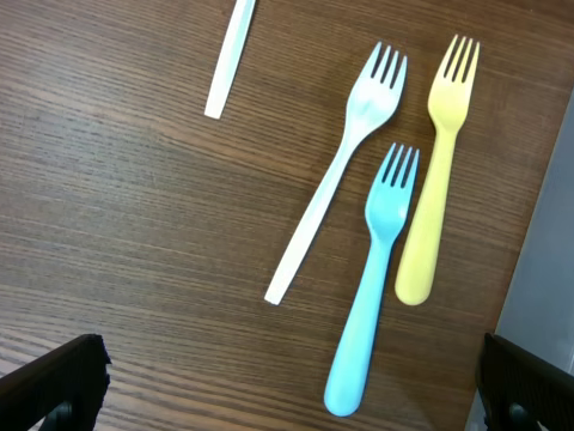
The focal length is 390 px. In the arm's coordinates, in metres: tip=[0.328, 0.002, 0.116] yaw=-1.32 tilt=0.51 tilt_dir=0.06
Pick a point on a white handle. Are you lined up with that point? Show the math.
White handle: pixel (315, 211)
Spot straight below the gripper: (267, 283)
Gap right in the image ≈ 0.027 m
Gap up in the image ≈ 0.042 m
Image right, in the arm's axes = (cos(yaw), sin(yaw)) = (cos(-1.32), sin(-1.32)) = (0.248, -0.969)
Image up, in the arm's axes = (-sin(yaw), cos(yaw)) = (0.969, 0.248)
Move = gap right · image right + gap up · image up = 0.027 · (0.248, -0.969) + 0.042 · (0.969, 0.248) = (0.047, -0.016) m
Target = tip + move = (0.328, 0.002) + (0.047, -0.016) = (0.375, -0.014) m
Distance to move = √(0.047² + (-0.016)²) = 0.050 m
Lined up (within 0.02 m)? 0.050 ≥ 0.02, so no
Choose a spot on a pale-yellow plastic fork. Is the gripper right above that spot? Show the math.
Pale-yellow plastic fork: pixel (453, 82)
Spot straight below the gripper: (267, 283)
Gap right in the image ≈ 0.111 m
Gap up in the image ≈ 0.122 m
Image right, in the arm's axes = (cos(yaw), sin(yaw)) = (cos(-1.32), sin(-1.32)) = (0.248, -0.969)
Image up, in the arm's axes = (-sin(yaw), cos(yaw)) = (0.969, 0.248)
Move = gap right · image right + gap up · image up = 0.111 · (0.248, -0.969) + 0.122 · (0.969, 0.248) = (0.146, -0.077) m
Target = tip + move = (0.328, 0.002) + (0.146, -0.077) = (0.474, -0.075) m
Distance to move = √(0.146² + (-0.077)²) = 0.165 m
Lined up (within 0.02 m)? 0.165 ≥ 0.02, so no
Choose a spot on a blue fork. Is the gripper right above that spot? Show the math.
Blue fork: pixel (390, 195)
Spot straight below the gripper: (267, 283)
Gap right in the image ≈ 0.071 m
Gap up in the image ≈ 0.052 m
Image right, in the arm's axes = (cos(yaw), sin(yaw)) = (cos(-1.32), sin(-1.32)) = (0.248, -0.969)
Image up, in the arm's axes = (-sin(yaw), cos(yaw)) = (0.969, 0.248)
Move = gap right · image right + gap up · image up = 0.071 · (0.248, -0.969) + 0.052 · (0.969, 0.248) = (0.068, -0.056) m
Target = tip + move = (0.328, 0.002) + (0.068, -0.056) = (0.396, -0.054) m
Distance to move = √(0.068² + (-0.056)²) = 0.088 m
Lined up (within 0.02 m)? 0.088 ≥ 0.02, so no
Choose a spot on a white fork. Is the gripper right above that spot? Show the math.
White fork: pixel (377, 91)
Spot straight below the gripper: (267, 283)
Gap right in the image ≈ 0.060 m
Gap up in the image ≈ 0.110 m
Image right, in the arm's axes = (cos(yaw), sin(yaw)) = (cos(-1.32), sin(-1.32)) = (0.248, -0.969)
Image up, in the arm's axes = (-sin(yaw), cos(yaw)) = (0.969, 0.248)
Move = gap right · image right + gap up · image up = 0.060 · (0.248, -0.969) + 0.110 · (0.969, 0.248) = (0.121, -0.031) m
Target = tip + move = (0.328, 0.002) + (0.121, -0.031) = (0.449, -0.029) m
Distance to move = √(0.121² + (-0.031)²) = 0.125 m
Lined up (within 0.02 m)? 0.125 ≥ 0.02, so no
